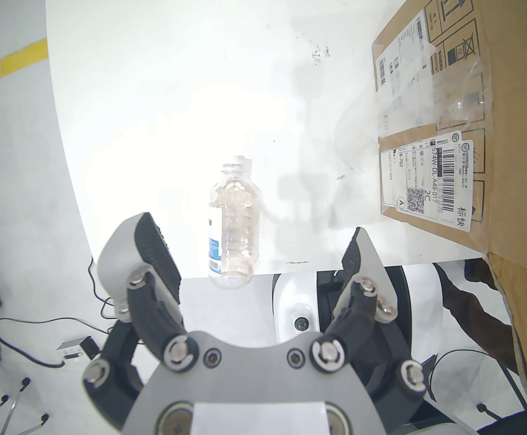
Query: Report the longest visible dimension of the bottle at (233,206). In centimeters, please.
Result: 19.1cm
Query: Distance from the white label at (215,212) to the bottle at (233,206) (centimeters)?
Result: 2.7cm
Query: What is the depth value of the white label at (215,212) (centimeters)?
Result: 25.7cm
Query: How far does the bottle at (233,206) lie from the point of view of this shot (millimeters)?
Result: 270mm
